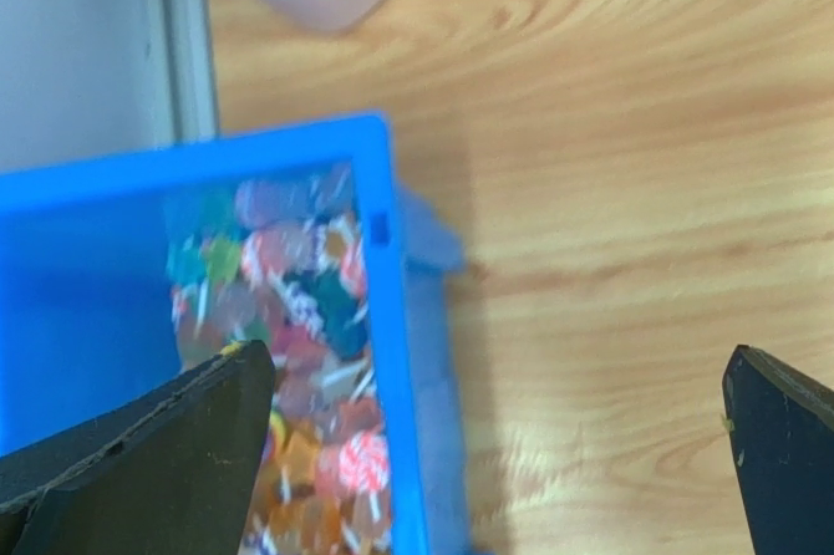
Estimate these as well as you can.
**Question:** How far ahead, along the approach direction, is the blue bin at column 162, row 167 from the gripper fingers? Roughly is fine.
**Answer:** approx. 109 mm

**Question:** left/right distance from the fingertips to the blue bin at column 162, row 167
Roughly is fine.
**Answer:** 110 mm to the left

